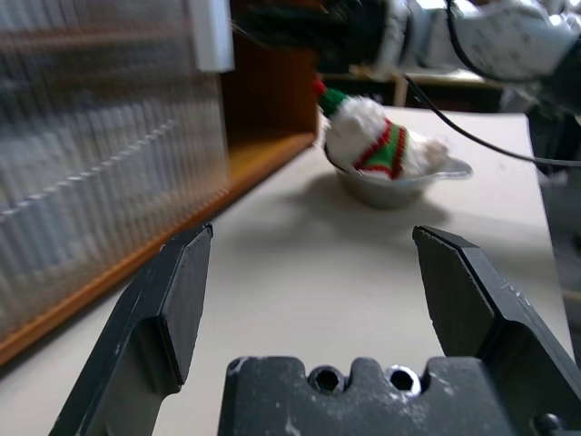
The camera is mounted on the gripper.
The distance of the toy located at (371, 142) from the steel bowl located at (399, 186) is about 5.2 cm.
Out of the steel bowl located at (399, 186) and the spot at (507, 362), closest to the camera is the spot at (507, 362).
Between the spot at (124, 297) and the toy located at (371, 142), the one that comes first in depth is the spot at (124, 297).
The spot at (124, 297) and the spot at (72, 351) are 18.6 cm apart.
